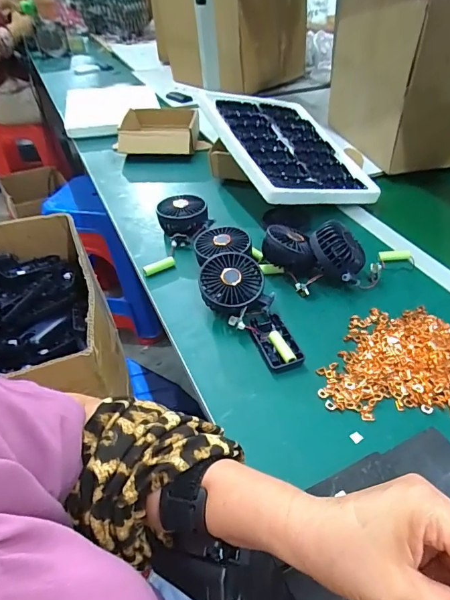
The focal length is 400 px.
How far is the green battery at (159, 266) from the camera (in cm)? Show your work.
Edges: (143, 273), (175, 261)
Physical size: about 5.4 cm
Size in pixels = sqrt((175 - 143)^2 + (273 - 261)^2) = 34 px
Distance from the camera = focal length * physical size / size in pixels = 400 * 5.4 / 34 = 63.5 cm
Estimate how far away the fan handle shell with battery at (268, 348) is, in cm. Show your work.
Edges: (258, 313), (291, 369)
Physical size: about 8.3 cm
Size in pixels = sqrt((291 - 258)^2 + (369 - 313)^2) = 65 px
Distance from the camera = focal length * physical size / size in pixels = 400 * 8.3 / 65 = 51.1 cm
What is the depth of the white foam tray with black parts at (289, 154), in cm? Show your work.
Edges: (200, 92), (376, 201)
Physical size: about 41.9 cm
Size in pixels = sqrt((376 - 200)^2 + (201 - 92)^2) = 207 px
Distance from the camera = focal length * physical size / size in pixels = 400 * 41.9 / 207 = 81.0 cm
